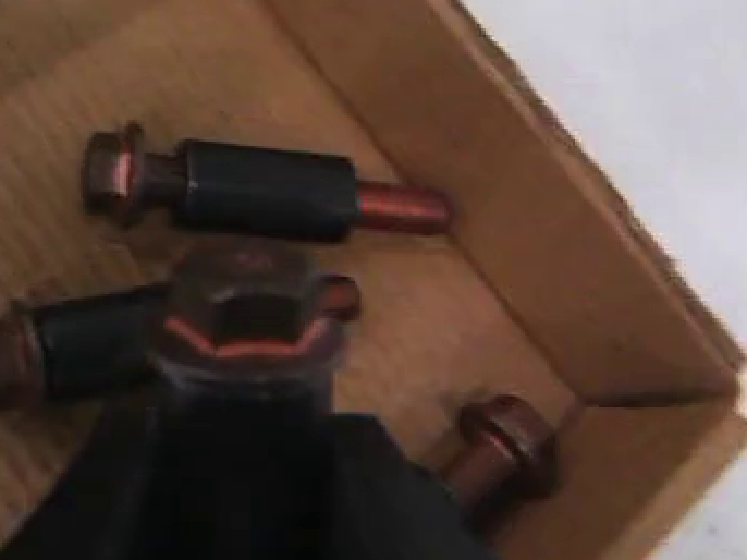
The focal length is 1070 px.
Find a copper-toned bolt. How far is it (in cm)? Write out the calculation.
Pixel: (508, 456)
Opposite edges: (447, 466), (554, 436)
Apparent size = √((554 − 447)² + (466 − 436)²) = 111 px
Actual size ≈ 2.1 cm
Distance from the camera = focal length × actual size ÷ apparent size = 1070 × 2.1 ÷ 111 = 20.2 cm
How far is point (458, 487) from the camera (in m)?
0.199
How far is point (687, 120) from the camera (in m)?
0.256
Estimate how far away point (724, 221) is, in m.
0.249
